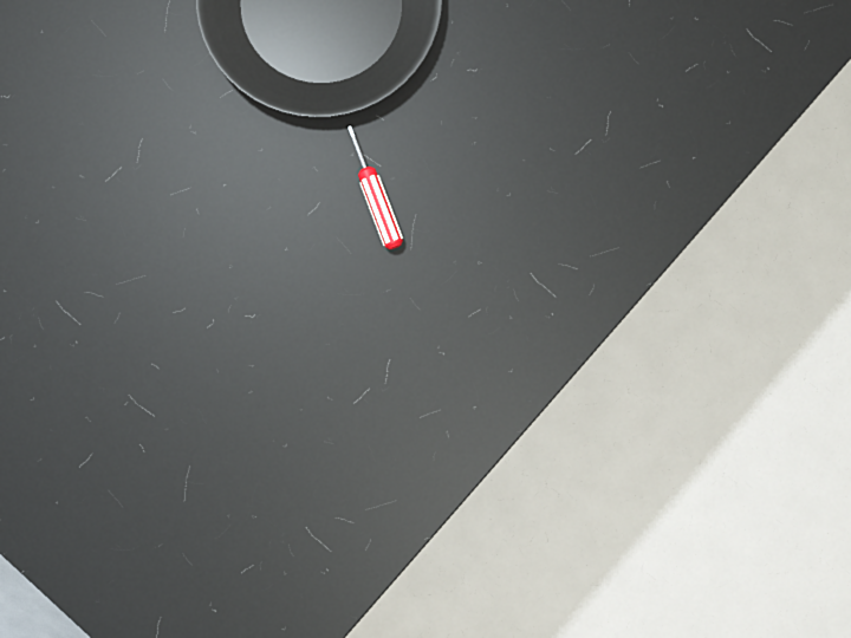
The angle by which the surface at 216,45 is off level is 24°.
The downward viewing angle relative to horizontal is 87°.
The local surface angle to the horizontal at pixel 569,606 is 0°.
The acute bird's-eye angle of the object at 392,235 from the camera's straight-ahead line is 25°.
